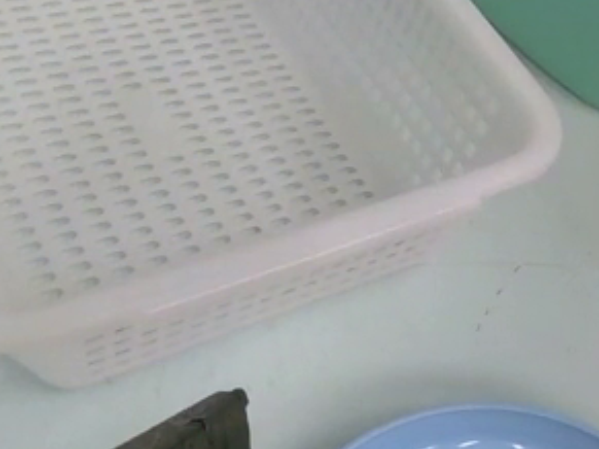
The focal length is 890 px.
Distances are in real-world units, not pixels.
point-to-point distance the spot at column 217, row 235–the spot at column 476, row 68: 0.150 meters
camera-to-spot at column 217, row 235 distance: 0.457 meters
foreground pick, the spot at column 103, row 118 vs the spot at column 476, row 68: the spot at column 476, row 68
the spot at column 437, row 340/the spot at column 589, row 104 closer to camera: the spot at column 437, row 340
line length the spot at column 589, row 104 to the spot at column 103, row 118: 0.286 meters
the spot at column 404, row 266 camera range: 0.443 meters
the spot at column 99, row 134 distance from viewpoint: 0.494 meters
